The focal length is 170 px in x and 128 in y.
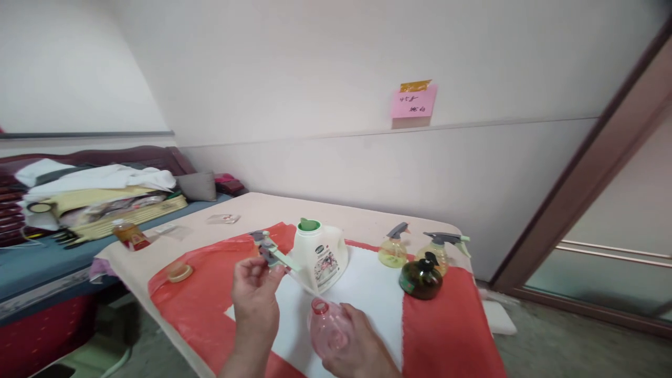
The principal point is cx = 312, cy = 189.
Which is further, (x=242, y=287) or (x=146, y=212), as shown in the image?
(x=146, y=212)

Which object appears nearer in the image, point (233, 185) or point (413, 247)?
point (413, 247)

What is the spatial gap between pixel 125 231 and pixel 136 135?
133.0 centimetres

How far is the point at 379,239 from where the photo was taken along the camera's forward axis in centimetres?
63.7

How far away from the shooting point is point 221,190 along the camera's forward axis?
1.334m

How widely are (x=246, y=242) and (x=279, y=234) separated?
0.426 ft

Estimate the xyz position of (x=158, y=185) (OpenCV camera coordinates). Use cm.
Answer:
(-91.2, -3.5, 98.6)

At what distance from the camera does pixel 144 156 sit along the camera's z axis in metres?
1.319

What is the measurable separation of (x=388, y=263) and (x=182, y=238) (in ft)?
2.864

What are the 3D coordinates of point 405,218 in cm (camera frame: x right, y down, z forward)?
(41.9, 17.1, 74.2)

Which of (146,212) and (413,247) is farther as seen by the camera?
(146,212)

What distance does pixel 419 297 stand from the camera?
40.7cm

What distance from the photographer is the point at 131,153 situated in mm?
1307

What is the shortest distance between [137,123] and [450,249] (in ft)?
7.603

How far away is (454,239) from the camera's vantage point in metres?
0.400

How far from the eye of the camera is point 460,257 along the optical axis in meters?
0.526

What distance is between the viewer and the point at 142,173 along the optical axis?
3.260 ft

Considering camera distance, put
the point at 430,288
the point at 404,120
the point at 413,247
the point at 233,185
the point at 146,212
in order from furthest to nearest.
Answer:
the point at 233,185 → the point at 146,212 → the point at 404,120 → the point at 413,247 → the point at 430,288

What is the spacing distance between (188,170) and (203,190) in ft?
1.871

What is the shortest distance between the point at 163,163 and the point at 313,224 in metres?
1.668

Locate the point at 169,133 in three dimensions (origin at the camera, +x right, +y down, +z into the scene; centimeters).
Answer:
(-127.3, -66.6, 148.3)

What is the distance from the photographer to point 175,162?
1.431 m

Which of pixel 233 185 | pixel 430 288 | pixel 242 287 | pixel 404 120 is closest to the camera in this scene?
pixel 242 287
